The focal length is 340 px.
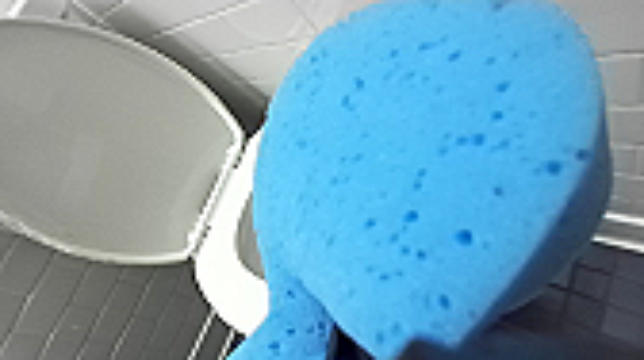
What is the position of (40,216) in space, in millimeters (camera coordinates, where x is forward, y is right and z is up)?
(519, -426, -52)

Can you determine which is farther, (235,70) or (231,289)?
(235,70)

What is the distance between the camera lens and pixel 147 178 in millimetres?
606

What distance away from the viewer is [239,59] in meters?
0.632

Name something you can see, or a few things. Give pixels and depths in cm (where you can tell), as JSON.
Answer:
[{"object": "sponge", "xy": [431, 166]}, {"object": "lid", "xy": [93, 143], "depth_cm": 56.0}]

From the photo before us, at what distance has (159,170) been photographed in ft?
2.027

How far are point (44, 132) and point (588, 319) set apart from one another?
0.962m

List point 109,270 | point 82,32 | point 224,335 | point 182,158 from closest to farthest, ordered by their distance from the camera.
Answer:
point 82,32, point 182,158, point 109,270, point 224,335

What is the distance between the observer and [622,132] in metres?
0.447

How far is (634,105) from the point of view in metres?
0.391

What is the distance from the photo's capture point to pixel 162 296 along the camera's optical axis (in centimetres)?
91.3

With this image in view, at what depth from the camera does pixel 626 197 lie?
1.798 ft

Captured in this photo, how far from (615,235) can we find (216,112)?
2.526ft

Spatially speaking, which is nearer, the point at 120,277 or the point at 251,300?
the point at 251,300

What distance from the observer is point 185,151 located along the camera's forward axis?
2.111 feet

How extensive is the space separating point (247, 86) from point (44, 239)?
0.460 meters

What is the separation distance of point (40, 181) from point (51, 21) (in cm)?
24.2

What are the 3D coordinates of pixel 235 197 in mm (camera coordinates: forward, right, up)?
(644, -148, -27)
